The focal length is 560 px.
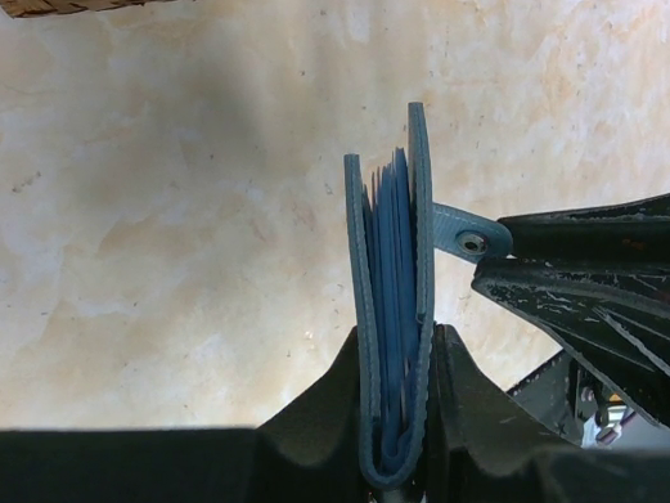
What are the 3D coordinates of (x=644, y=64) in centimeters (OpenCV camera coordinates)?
(25.7, -15.6, 43.4)

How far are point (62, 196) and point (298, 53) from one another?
102 millimetres

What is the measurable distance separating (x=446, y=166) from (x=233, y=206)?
128mm

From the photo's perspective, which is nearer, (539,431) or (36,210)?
(539,431)

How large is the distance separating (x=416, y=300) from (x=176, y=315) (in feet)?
0.441

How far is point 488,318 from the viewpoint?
0.354 meters

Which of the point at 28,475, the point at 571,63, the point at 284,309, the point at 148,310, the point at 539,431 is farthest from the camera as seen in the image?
the point at 571,63

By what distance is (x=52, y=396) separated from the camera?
0.193 metres

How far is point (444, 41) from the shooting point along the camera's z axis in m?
0.276

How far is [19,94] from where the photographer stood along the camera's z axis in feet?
0.558

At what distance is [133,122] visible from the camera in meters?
0.191

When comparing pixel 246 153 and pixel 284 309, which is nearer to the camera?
pixel 246 153

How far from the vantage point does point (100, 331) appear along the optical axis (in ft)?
0.651

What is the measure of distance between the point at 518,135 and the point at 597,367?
205 mm

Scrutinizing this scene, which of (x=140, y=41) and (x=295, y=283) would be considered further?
(x=295, y=283)

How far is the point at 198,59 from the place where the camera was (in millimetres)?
200

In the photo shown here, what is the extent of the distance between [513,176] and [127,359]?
244 millimetres

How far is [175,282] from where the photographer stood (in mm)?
212

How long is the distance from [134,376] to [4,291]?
52mm

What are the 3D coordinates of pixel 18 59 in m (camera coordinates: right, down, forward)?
(-0.088, -0.054, 0.169)

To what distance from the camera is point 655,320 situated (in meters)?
0.142

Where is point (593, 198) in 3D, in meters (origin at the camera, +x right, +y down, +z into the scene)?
(0.205, -0.042, 0.419)

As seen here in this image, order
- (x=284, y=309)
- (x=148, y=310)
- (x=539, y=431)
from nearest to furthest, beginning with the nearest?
(x=539, y=431), (x=148, y=310), (x=284, y=309)
